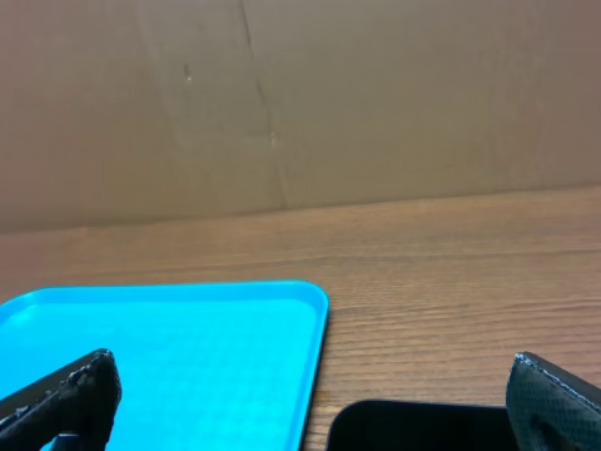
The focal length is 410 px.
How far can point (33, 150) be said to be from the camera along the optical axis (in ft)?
2.319

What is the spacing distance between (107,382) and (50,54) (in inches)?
26.80

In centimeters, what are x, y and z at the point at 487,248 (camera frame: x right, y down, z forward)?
(21.5, 2.7, 46.0)

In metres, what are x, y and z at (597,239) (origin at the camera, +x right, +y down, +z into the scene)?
(0.328, 0.016, 0.436)

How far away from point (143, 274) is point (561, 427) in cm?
54.3

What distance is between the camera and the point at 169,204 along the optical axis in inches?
27.73

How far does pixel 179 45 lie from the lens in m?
0.568

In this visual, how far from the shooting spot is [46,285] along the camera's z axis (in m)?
0.574

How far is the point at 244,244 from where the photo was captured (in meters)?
0.580

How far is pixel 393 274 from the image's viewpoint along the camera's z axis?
17.60 inches

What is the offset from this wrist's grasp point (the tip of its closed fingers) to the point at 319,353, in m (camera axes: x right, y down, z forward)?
(0.015, 0.079, 0.264)

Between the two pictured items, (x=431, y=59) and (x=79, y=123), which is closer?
(x=431, y=59)

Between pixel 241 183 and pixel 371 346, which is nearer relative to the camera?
pixel 371 346

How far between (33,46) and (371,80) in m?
0.505

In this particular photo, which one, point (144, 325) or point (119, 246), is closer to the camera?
point (144, 325)

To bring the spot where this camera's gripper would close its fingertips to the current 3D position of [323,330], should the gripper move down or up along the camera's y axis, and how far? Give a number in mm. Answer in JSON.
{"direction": "down", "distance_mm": 59}

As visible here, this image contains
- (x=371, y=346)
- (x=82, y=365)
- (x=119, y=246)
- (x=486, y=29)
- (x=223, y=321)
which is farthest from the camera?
(x=119, y=246)

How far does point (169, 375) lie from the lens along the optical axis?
1.200 ft

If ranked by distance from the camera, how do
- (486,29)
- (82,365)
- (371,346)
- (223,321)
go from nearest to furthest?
(82,365) → (371,346) → (223,321) → (486,29)

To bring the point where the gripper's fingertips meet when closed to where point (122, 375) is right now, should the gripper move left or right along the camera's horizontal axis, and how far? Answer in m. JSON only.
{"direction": "left", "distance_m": 0.166}

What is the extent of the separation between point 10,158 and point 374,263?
67.0cm

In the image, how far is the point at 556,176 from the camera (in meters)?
0.560

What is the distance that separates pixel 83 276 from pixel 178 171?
0.699 ft

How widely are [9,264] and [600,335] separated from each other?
793 millimetres

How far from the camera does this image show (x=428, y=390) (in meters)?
0.305

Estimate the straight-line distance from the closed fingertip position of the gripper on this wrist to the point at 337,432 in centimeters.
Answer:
17.5

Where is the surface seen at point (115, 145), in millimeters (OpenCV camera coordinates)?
(-301, -130, 668)
